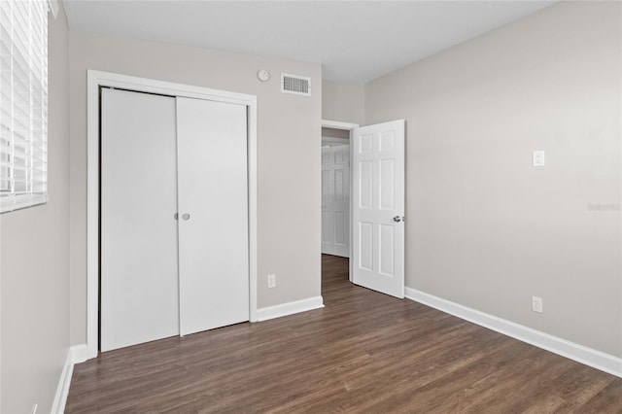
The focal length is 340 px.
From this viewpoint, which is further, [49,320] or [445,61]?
[445,61]

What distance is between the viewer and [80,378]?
2223mm

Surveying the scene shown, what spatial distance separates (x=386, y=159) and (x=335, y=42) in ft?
4.58

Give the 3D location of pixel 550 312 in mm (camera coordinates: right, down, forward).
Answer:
(1786, 786, 2539)

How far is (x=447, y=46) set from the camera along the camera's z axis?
315 centimetres

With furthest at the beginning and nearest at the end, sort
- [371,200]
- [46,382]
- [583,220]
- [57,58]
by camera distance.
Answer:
[371,200]
[583,220]
[57,58]
[46,382]

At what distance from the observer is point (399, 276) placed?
3.71 meters

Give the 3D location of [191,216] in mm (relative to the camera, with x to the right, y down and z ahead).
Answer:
(-1001, 78, 2865)

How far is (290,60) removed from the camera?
3291mm

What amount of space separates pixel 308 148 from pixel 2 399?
9.25 ft

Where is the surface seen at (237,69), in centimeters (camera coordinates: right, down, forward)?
(-66, -124, 307)

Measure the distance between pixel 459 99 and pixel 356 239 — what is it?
1965 mm

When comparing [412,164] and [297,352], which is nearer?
[297,352]

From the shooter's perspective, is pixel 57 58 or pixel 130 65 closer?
pixel 57 58

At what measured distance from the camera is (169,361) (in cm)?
245

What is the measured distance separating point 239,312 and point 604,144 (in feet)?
10.0

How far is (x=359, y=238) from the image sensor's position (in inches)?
167

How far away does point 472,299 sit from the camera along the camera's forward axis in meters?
3.09

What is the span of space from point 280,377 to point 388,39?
2797 mm

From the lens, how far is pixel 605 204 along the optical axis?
2236 mm

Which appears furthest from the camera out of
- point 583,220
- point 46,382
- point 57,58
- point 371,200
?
point 371,200

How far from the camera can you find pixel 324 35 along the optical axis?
282cm

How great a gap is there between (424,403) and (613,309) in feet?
4.74
